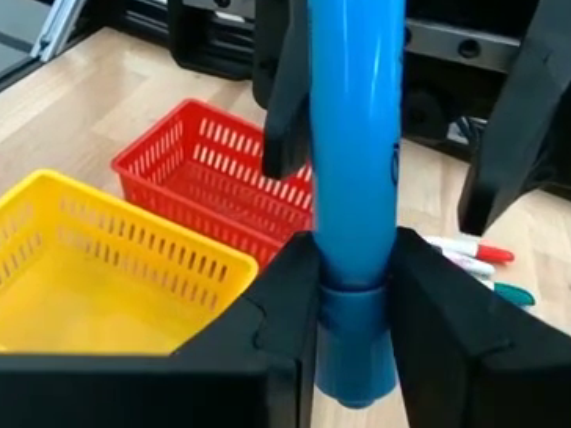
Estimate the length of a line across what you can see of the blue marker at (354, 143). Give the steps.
Physical size ≈ 1.6 cm
Edge pixels: (312, 143), (397, 143)
Size in pixels = 397 − 312 = 85 px
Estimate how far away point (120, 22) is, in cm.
58.9
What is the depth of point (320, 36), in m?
0.091
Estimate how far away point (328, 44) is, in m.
0.090
